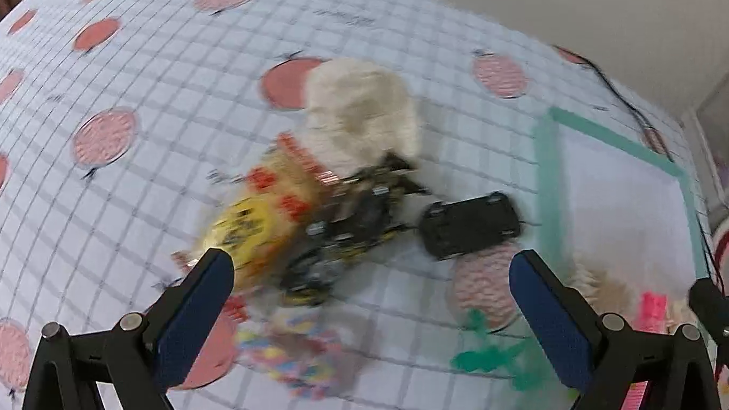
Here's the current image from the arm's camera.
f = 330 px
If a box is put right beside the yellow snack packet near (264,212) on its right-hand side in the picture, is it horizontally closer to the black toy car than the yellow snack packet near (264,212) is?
yes
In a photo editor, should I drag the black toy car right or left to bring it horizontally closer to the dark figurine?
left
